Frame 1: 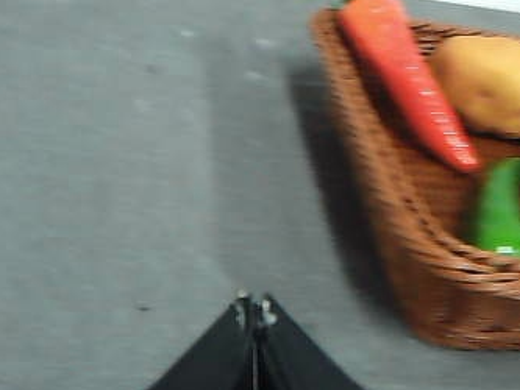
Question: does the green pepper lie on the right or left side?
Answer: Right

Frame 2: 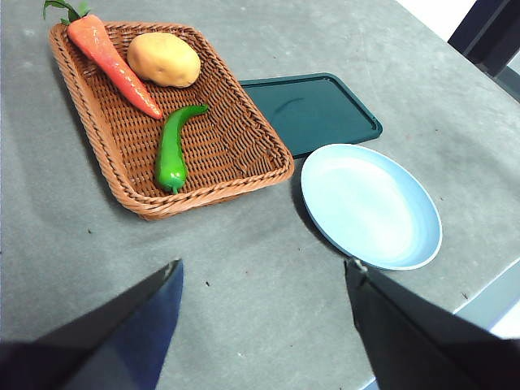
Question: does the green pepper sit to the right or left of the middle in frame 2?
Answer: Left

